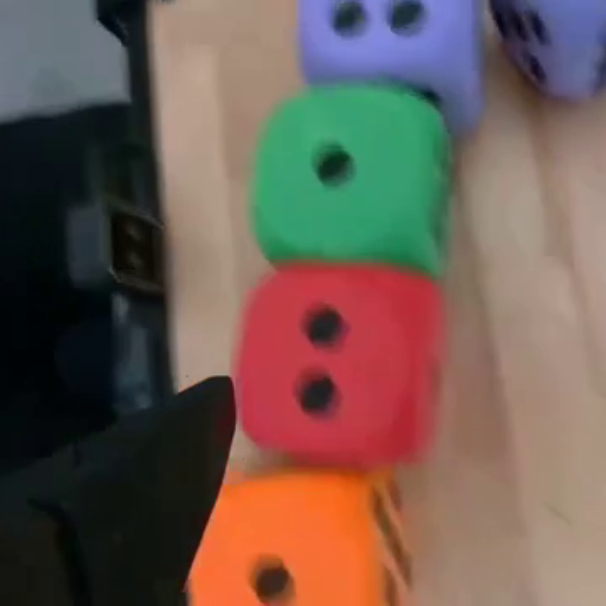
Could you work out the distance between the red die at (337, 352) and the purple die at (584, 44), in metres?
Around 0.162 meters
How wide do my fingers need to spread to hold the red die at (337, 352), in metres?
Around 0.078 meters
How far is the purple die at (584, 44) from where the picture was taken, in metres?
Around 0.222 meters
